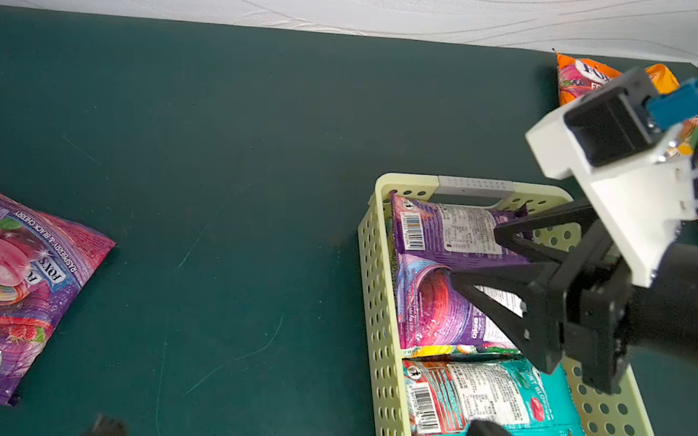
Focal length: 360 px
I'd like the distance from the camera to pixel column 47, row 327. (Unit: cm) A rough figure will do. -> 26
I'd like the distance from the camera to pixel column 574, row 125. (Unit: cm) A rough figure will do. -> 17
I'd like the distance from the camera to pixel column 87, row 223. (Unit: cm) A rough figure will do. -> 32
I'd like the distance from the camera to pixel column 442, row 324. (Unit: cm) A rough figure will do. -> 31
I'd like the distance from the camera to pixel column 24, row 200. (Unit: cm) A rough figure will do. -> 31
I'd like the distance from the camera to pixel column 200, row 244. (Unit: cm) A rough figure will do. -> 34
